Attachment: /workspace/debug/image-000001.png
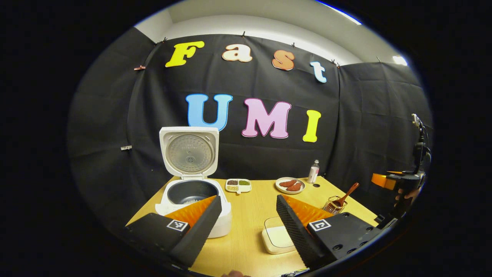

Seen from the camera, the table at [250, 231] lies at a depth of 35.5 cm.
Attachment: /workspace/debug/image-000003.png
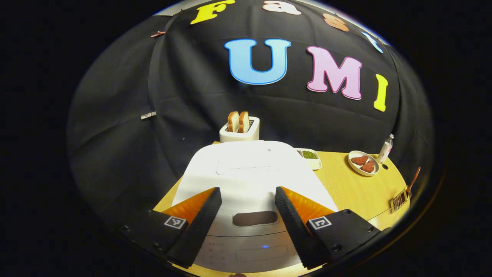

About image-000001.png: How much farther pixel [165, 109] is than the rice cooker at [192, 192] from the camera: 25.8 cm.
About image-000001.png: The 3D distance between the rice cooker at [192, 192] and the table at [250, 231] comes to 32.0 cm.
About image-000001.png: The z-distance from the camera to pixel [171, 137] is 42.0 cm.
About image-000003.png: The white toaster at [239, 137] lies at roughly 41.4 cm from the camera.
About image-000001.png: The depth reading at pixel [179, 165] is 47.5 cm.
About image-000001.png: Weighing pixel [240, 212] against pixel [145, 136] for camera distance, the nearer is pixel [240, 212].
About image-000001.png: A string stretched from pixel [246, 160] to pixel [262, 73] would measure 74.5 cm.
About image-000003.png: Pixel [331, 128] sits 55.6 cm from the camera.
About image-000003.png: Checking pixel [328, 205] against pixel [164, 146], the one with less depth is pixel [328, 205].
